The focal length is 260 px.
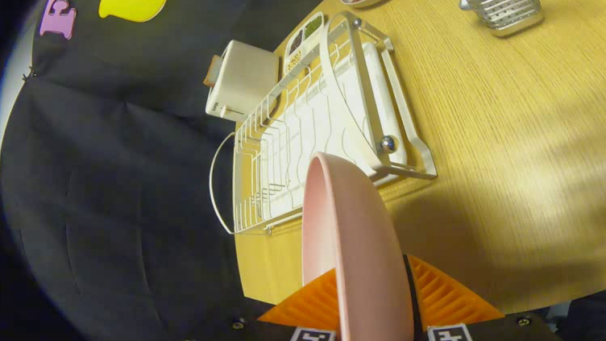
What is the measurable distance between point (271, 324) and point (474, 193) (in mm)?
210

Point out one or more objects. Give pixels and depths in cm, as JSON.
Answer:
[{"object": "dish rack", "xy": [311, 129], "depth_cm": 45.3}, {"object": "pink plate", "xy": [358, 258], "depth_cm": 9.1}]

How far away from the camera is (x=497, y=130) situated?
18.8 centimetres

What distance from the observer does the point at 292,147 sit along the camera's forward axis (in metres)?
0.502

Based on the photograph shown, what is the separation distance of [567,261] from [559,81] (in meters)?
0.183

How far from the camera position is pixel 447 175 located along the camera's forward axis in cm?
22.8

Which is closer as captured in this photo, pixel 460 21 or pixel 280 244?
pixel 460 21

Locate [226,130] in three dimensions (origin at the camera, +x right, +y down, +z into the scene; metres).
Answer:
(-0.354, -0.198, 1.158)

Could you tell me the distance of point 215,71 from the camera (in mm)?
590

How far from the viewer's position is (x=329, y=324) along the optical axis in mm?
82

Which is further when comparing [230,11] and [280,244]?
[230,11]

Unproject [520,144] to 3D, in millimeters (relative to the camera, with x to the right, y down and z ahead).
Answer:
(182, -24, 168)

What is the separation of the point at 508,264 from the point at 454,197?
91 millimetres

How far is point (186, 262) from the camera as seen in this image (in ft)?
2.852

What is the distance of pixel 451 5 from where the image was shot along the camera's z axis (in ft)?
0.803

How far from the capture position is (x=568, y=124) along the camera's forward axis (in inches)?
5.06

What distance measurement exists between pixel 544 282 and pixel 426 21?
38.4cm

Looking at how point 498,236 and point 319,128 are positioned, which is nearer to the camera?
point 498,236
